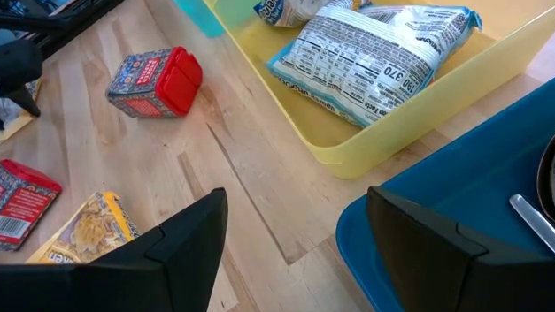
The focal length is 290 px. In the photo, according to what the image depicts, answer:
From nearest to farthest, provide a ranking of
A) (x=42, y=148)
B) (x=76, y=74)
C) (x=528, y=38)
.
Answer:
(x=528, y=38), (x=42, y=148), (x=76, y=74)

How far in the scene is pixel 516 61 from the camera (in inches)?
7.25

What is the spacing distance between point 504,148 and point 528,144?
0.027 metres

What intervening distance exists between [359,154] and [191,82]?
214 mm

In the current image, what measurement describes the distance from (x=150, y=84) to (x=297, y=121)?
153 millimetres

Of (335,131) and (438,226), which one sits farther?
(335,131)

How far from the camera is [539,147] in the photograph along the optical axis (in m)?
0.179

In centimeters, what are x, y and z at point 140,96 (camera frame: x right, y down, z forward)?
(-13.9, -6.0, 28.9)

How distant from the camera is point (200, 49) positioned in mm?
364

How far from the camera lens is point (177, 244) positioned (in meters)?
0.065

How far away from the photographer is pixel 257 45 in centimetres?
32.5

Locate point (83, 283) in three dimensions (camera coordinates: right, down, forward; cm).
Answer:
(-2.5, 1.7, 3.7)

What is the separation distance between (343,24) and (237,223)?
175mm

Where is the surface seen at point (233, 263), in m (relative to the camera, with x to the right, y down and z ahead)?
(-0.034, 0.082, 0.219)

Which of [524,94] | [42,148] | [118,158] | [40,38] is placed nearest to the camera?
[524,94]

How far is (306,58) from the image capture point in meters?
0.229

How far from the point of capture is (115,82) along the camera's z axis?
1.021 feet

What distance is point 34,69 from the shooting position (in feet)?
1.169

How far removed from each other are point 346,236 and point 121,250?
0.109 metres

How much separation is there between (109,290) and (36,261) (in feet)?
0.916

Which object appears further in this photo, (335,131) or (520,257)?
(335,131)

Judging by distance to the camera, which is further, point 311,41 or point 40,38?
point 40,38

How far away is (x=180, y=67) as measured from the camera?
0.297 meters
